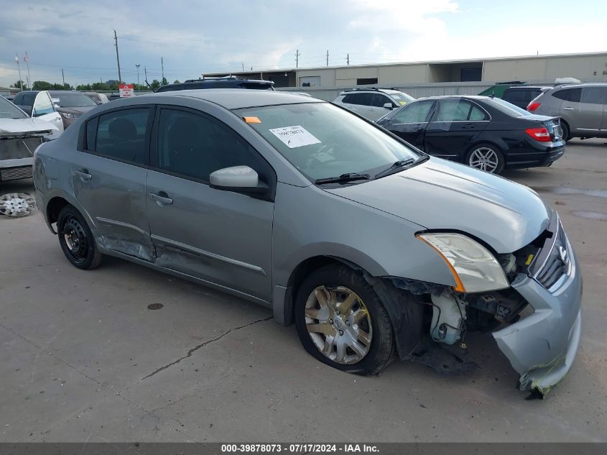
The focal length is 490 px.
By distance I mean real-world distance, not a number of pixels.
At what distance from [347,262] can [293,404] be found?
2.82 feet

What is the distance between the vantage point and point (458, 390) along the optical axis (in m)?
2.90

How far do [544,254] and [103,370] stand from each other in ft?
9.14

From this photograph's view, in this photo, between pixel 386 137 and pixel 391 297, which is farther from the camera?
pixel 386 137

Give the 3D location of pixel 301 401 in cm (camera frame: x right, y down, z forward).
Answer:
(-1, 99, 281)

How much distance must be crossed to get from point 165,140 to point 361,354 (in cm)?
221

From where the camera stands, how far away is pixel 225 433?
2.57 metres

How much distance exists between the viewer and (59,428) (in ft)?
8.61

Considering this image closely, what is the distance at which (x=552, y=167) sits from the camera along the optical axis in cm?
1062

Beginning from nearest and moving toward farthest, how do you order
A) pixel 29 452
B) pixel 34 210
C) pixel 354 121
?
pixel 29 452, pixel 354 121, pixel 34 210

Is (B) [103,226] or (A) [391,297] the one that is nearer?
(A) [391,297]

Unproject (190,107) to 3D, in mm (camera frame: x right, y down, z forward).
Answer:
(-846, -900, 3701)

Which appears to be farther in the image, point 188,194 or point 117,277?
point 117,277

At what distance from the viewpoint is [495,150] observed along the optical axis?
8688mm

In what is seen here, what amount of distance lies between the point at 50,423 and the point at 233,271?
141 cm

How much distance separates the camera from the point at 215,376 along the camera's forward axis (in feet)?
10.1

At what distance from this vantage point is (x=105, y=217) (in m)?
4.30

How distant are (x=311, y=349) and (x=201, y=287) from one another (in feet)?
5.01

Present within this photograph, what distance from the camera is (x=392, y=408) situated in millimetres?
2746

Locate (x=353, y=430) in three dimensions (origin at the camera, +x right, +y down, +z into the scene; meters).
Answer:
(0.26, 1.06, 2.57)

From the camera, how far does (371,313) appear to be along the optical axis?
9.36 ft

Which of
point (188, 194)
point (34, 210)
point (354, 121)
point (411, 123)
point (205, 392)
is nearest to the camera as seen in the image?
point (205, 392)

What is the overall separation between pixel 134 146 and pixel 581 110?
13306mm
